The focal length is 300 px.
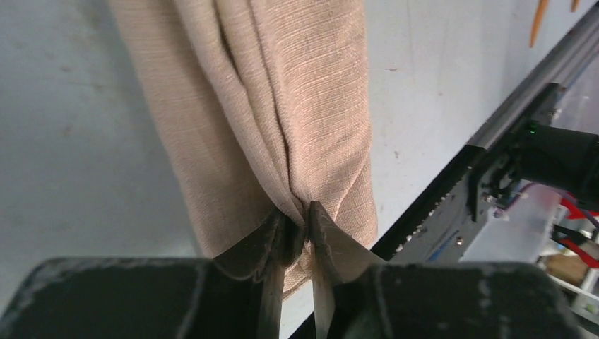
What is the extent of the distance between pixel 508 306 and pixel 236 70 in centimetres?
10.5

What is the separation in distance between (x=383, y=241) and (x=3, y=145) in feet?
0.750

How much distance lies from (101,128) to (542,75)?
43.9cm

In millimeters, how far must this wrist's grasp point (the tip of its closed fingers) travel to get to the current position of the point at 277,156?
35

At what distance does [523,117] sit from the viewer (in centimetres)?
33.3

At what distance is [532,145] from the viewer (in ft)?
1.049

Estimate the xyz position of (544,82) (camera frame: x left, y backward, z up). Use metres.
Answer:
(-0.290, -0.358, 0.106)

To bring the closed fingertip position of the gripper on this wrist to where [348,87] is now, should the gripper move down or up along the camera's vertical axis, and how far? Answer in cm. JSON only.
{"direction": "up", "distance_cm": 5.6}

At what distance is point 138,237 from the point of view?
0.114 m

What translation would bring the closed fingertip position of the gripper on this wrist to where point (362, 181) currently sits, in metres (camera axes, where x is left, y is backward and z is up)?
(-0.033, -0.009, 0.012)

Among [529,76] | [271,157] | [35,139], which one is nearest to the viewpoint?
[35,139]

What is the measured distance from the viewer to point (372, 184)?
201 mm

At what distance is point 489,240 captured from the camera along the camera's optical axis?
0.416 metres

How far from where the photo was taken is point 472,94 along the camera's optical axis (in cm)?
25.3

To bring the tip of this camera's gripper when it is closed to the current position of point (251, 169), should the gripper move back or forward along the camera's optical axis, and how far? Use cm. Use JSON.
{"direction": "back", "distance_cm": 2.1}

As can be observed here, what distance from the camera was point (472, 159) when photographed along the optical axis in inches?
11.67

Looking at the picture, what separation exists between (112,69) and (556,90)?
0.467 meters

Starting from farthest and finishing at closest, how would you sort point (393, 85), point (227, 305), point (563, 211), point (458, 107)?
point (563, 211)
point (458, 107)
point (393, 85)
point (227, 305)

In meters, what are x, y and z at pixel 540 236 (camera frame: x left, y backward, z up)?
(-0.539, -0.676, -0.149)

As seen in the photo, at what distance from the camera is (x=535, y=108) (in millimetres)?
342

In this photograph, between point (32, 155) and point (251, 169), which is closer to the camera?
point (32, 155)

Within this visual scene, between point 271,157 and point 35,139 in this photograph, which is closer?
point 35,139

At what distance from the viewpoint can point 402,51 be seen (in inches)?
6.97

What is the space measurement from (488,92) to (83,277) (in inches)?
12.48

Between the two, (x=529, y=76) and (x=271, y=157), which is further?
(x=529, y=76)

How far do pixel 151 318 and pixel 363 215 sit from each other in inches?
5.59

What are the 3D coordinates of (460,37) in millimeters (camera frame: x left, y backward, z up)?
(-113, -214, 95)
